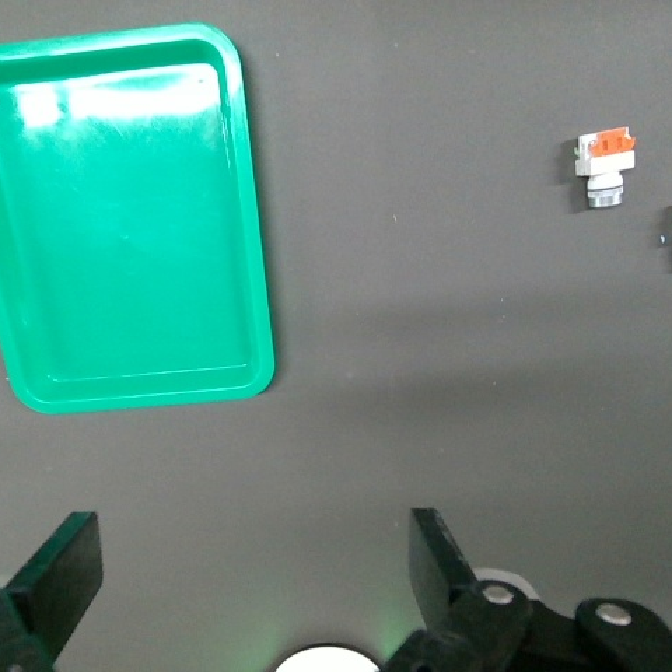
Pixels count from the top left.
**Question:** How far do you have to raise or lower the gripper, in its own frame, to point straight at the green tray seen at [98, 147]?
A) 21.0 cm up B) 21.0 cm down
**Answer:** A

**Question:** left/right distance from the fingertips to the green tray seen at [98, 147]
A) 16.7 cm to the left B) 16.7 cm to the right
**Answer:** A

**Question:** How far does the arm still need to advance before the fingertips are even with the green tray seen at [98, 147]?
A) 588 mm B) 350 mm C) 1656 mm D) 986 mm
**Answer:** B

